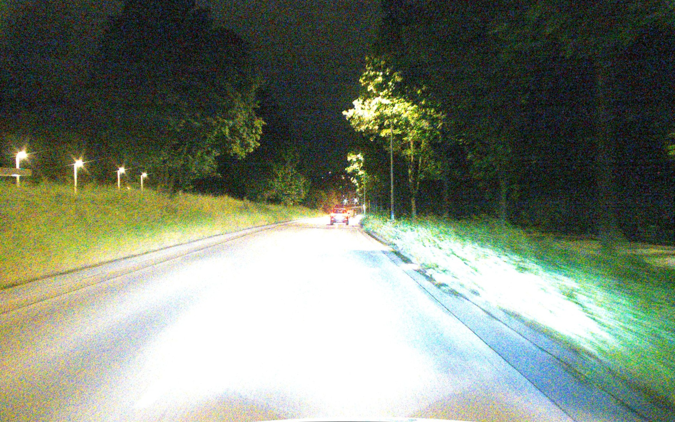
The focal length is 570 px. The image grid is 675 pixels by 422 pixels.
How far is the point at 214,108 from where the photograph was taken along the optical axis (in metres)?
26.0

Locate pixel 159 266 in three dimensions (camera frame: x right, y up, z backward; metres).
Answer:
(-4.55, -1.39, -14.11)

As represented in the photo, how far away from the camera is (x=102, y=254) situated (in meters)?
13.1

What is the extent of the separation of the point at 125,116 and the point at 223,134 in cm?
435

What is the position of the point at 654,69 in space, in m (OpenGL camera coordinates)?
(11.07, 4.66, -20.19)

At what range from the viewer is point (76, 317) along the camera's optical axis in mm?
7659

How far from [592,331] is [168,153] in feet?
86.0

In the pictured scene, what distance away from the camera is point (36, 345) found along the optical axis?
6.17 metres

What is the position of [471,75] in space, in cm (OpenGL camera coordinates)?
(438, 430, -1934)

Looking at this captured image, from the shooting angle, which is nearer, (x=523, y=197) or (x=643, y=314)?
(x=643, y=314)

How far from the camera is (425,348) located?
20.4ft

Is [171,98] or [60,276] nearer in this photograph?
[60,276]

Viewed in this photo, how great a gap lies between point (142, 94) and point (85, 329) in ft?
65.4

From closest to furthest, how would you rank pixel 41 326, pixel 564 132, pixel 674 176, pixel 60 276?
pixel 41 326
pixel 60 276
pixel 674 176
pixel 564 132

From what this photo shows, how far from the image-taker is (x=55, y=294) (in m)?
9.48

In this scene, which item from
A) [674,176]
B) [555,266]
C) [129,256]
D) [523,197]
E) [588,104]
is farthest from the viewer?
[523,197]

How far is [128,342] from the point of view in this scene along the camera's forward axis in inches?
249

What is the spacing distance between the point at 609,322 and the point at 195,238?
1840cm

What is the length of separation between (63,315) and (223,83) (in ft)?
65.9

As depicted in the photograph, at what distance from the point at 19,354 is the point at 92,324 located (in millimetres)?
1507

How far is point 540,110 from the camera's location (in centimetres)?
2127

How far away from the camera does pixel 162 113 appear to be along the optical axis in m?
24.6

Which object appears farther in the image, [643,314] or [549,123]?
[549,123]
